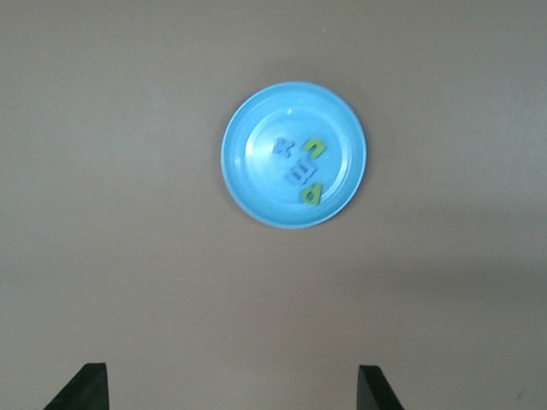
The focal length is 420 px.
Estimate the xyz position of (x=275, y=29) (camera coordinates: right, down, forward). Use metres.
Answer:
(0.003, -0.243, 0.603)

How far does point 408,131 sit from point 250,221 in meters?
0.258

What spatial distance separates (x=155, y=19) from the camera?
2.015 feet

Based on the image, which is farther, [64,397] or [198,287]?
[198,287]

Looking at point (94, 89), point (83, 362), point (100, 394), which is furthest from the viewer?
point (83, 362)

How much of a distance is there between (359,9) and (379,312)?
1.408 ft

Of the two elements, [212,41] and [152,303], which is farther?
[152,303]

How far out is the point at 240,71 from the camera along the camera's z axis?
0.612 m

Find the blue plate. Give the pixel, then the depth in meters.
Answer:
(246, 171), 0.613 meters

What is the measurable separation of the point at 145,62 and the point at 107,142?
130 millimetres

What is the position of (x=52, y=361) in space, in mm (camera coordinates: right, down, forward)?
(-368, 261, 675)

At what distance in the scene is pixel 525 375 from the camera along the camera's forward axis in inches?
24.29

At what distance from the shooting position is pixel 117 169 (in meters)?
0.638

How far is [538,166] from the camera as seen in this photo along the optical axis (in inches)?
23.28

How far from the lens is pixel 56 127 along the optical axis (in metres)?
0.639

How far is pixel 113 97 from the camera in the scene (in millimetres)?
629

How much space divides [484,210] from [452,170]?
0.073 m

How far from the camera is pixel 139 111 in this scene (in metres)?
0.627
